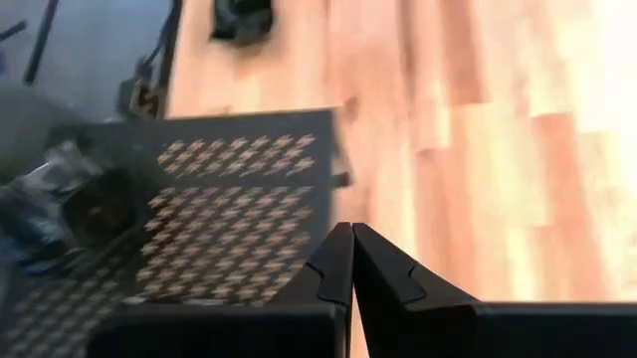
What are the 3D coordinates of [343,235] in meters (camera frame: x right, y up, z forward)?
(0.006, -0.016, 0.093)

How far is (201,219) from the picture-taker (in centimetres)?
20.9

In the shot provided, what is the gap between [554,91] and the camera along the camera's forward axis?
1.135 ft

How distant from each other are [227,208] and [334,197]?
0.230 feet

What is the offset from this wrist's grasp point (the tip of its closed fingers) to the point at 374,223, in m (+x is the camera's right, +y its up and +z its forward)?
(0.043, -0.027, 0.232)

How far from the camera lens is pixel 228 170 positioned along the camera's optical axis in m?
0.216

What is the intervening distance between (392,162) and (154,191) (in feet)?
0.774

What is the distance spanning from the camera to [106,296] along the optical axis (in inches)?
8.05

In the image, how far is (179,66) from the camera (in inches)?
17.75

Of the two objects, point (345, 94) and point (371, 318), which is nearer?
point (371, 318)

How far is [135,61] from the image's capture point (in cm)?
46.0

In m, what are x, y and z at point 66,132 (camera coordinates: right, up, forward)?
(-0.205, 0.037, 0.254)

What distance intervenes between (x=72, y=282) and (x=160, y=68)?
331 millimetres

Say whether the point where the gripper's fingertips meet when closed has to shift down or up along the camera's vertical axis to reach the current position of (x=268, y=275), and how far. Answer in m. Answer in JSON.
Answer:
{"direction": "down", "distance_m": 0.038}

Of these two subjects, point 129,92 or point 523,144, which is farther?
point 129,92

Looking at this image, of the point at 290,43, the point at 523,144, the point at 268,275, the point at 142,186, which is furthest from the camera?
the point at 290,43

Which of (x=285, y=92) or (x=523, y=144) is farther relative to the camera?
(x=285, y=92)

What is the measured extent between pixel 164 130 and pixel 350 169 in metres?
0.195

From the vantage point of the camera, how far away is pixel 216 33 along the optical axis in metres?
0.430

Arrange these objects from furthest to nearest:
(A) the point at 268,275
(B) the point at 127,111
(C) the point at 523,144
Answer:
(B) the point at 127,111, (C) the point at 523,144, (A) the point at 268,275

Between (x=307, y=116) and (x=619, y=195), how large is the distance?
313 millimetres

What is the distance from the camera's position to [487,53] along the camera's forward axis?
1.223 ft

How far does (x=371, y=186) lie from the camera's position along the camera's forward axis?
353mm

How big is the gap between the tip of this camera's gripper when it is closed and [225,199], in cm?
12.6

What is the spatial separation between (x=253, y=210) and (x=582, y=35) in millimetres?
410

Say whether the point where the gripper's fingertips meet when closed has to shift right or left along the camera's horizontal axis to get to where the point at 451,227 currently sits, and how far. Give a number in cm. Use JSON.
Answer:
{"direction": "right", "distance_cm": 11.8}

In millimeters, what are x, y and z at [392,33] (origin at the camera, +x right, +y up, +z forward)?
(86, 184, 404)
